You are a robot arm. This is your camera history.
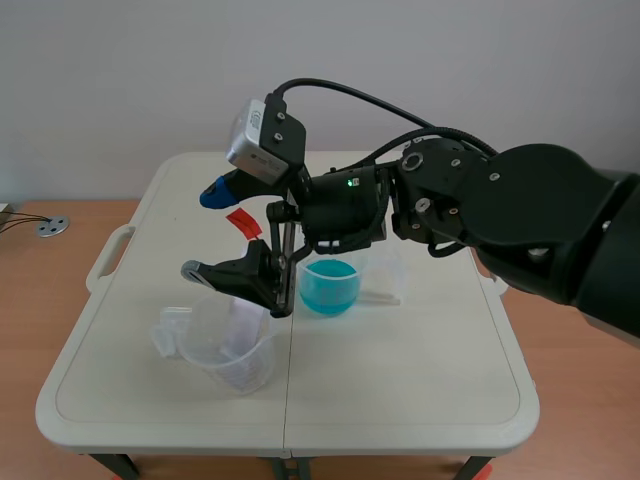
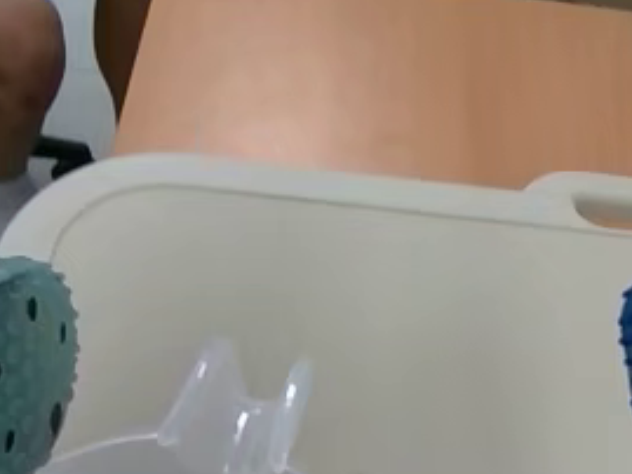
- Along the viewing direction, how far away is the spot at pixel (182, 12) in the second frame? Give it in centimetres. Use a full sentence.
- The distance between the lens and the spot at pixel (182, 12) in the second frame is 78 cm.
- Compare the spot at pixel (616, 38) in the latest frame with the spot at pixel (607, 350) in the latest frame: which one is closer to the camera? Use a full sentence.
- When the spot at pixel (616, 38) in the latest frame and the spot at pixel (607, 350) in the latest frame are compared by distance to the camera, the closer is the spot at pixel (607, 350) in the latest frame.
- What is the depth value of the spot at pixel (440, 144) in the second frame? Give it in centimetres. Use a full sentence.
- The camera depth at the spot at pixel (440, 144) in the second frame is 70 cm.
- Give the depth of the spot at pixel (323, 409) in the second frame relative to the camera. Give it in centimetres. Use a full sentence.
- The spot at pixel (323, 409) in the second frame appears at a camera distance of 31 cm.
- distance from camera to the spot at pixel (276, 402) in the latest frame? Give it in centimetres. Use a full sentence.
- The z-distance from the camera to the spot at pixel (276, 402) in the latest frame is 31 cm.
